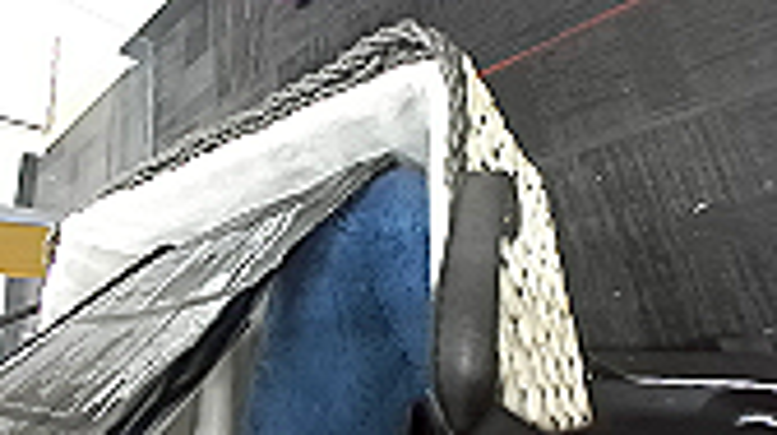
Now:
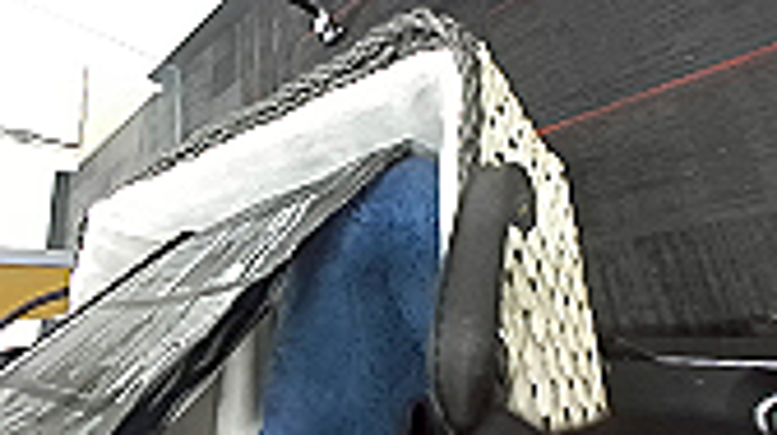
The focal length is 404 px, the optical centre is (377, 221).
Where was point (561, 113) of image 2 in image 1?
[516, 44]
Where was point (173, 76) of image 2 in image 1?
[145, 48]
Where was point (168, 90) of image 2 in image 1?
[141, 62]
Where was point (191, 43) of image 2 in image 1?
[164, 15]
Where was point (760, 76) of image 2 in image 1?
out of view
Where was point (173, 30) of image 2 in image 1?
[145, 1]
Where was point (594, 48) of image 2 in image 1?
out of view
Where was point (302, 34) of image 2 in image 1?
out of view
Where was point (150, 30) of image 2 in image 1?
[121, 1]
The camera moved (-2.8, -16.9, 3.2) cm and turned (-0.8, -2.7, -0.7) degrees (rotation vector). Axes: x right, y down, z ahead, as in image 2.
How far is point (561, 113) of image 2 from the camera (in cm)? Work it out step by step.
In image 1: (516, 44)
Lens distortion: small
With the camera's turn undone = (516, 44) rotated by (0.8, 2.7, 0.7) degrees = (541, 36)
Parallax in y = 36 - 113 = -77 px
Pixels from centre = 36 - 221 = -185 px
Depth = (focal length * move down - pixels from centre * move ahead) / parallax = (404 * (-16.9) - (-185) * 3.2) / (-77) = (-6827.6 - (-592)) / (-77) = -6235.6 / (-77) = 81.0 cm
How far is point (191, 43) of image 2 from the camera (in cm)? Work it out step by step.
In image 1: (164, 15)
Lens distortion: small
With the camera's turn undone = (164, 15) rotated by (0.8, 2.7, 0.7) degrees = (189, 10)
Parallax in y = 10 - 43 = -33 px
Pixels from centre = 10 - 221 = -211 px
Depth = (focal length * move down - pixels from centre * move ahead) / parallax = (404 * (-16.9) - (-211) * 3.2) / (-33) = (-6827.6 - (-675.2)) / (-33) = -6152.4 / (-33) = 186.4 cm
